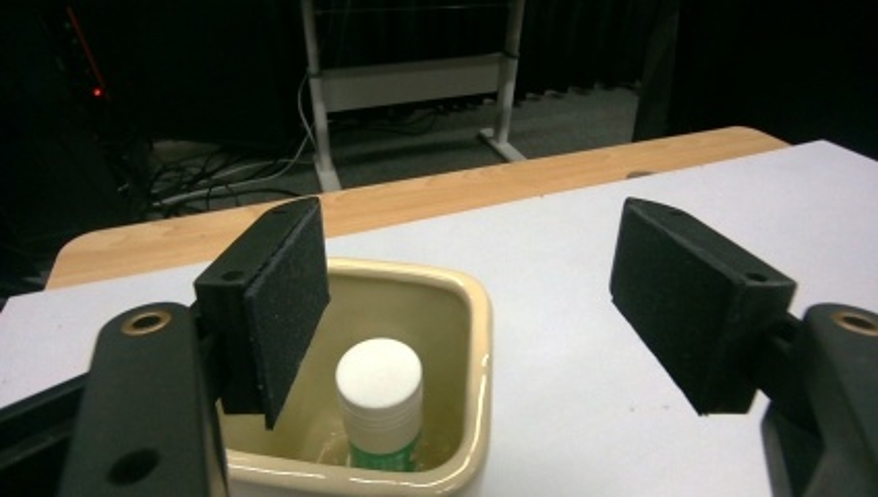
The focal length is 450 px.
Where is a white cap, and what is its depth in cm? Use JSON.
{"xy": [379, 377], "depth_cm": 13.3}
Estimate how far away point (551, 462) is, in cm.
22.1
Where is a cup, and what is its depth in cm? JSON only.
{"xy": [469, 311], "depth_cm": 15.5}
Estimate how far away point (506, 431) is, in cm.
23.4
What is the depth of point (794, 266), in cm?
34.6
